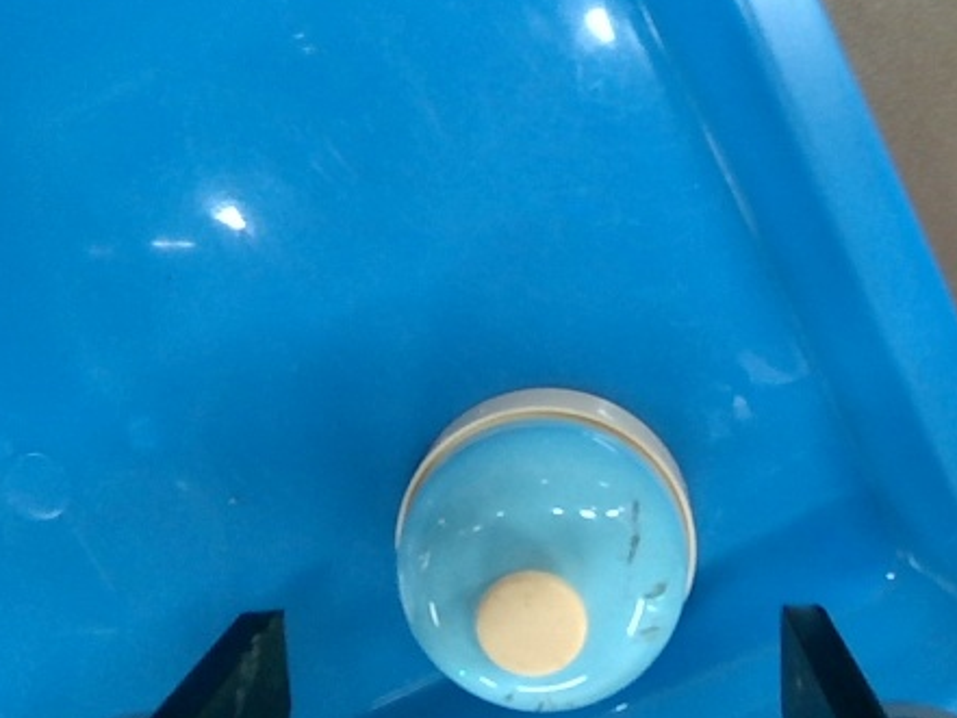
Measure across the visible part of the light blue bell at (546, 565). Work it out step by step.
Physical size ≈ 6.3 cm
Edges: (546, 389), (546, 712)
Apparent size = 712 − 389 = 323 px
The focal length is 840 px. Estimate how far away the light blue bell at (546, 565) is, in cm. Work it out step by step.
Depth = focal length × physical size / apparent size = 840 × 6.3 / 323 = 16.4 cm
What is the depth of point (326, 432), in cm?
19.0
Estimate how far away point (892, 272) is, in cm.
14.7
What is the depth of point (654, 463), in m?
0.170
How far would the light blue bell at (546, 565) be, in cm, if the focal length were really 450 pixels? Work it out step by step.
Depth = focal length × physical size / apparent size = 450 × 6.3 / 323 = 8.8 cm
